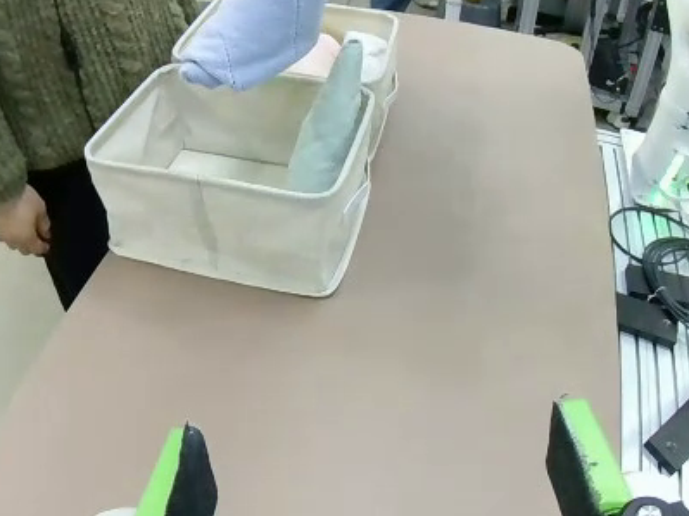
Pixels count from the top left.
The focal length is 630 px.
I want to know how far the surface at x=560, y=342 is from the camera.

It's roughly 646 mm from the lens.

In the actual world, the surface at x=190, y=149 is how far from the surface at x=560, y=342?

Straight line: 543 mm.

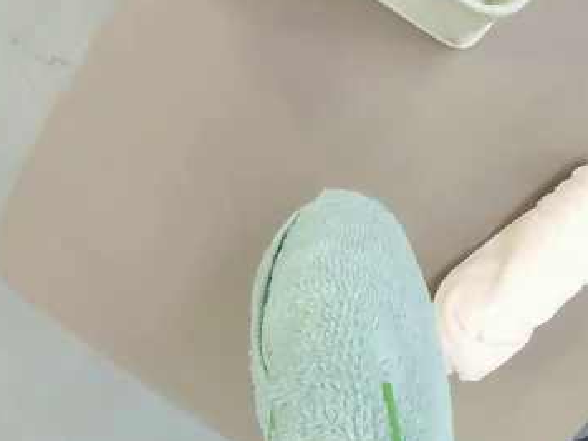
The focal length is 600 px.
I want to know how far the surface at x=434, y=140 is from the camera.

It's roughly 497 mm from the lens.

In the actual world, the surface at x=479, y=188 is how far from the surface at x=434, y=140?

Straight line: 57 mm.

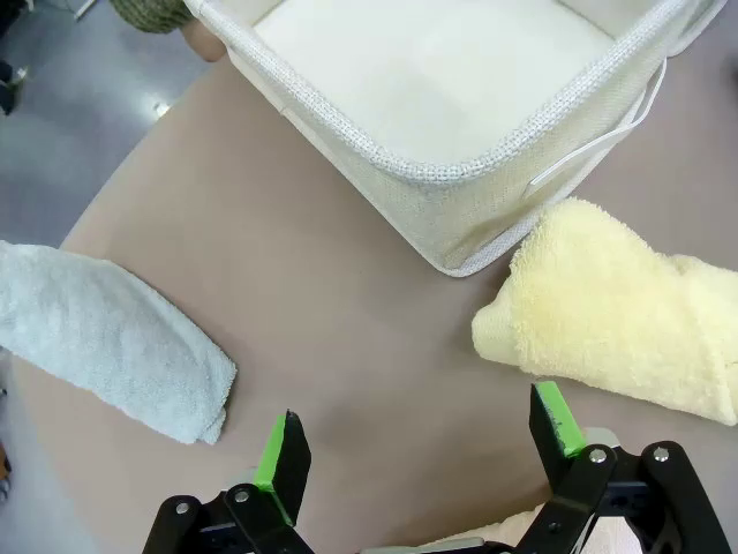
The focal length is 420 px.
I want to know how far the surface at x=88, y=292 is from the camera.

It's roughly 215 mm from the lens.

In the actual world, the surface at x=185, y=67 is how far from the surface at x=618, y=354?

Straight line: 1810 mm.

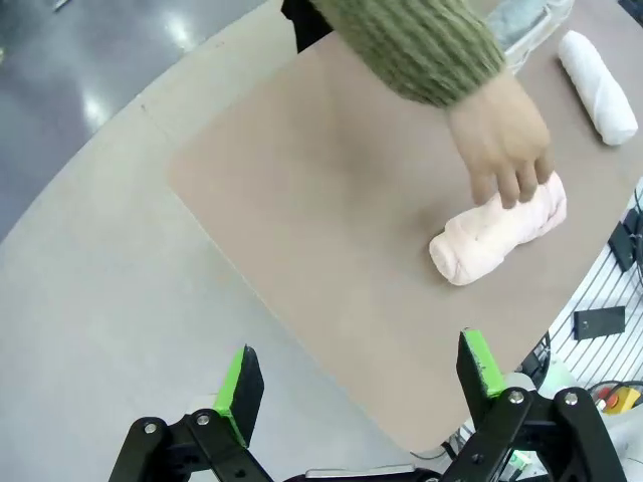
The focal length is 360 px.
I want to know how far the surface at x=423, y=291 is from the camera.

It's roughly 483 mm from the lens.

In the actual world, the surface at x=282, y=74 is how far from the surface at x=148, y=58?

Straight line: 1558 mm.

